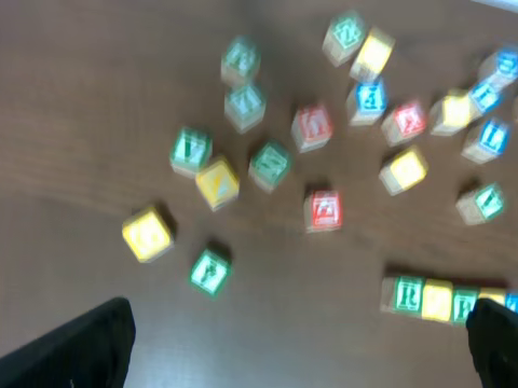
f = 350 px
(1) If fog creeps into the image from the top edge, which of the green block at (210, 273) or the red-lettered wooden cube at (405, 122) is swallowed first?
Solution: the red-lettered wooden cube
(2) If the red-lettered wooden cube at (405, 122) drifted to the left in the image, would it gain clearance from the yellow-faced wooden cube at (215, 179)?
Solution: no
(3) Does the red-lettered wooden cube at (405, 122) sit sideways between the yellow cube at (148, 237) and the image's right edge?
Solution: yes
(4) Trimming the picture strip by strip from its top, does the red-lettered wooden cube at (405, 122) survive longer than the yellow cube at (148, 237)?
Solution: no
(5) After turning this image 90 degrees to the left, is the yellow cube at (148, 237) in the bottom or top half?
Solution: bottom
